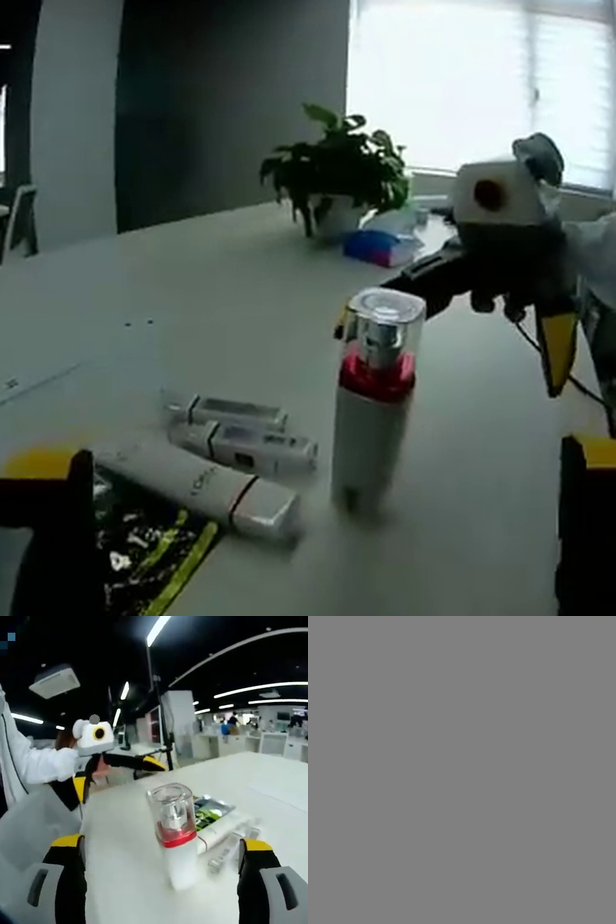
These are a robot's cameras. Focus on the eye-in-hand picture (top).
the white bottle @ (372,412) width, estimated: 4 cm
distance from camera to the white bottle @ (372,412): 20 cm
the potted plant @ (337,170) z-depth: 98 cm
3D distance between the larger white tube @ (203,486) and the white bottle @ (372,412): 14 cm
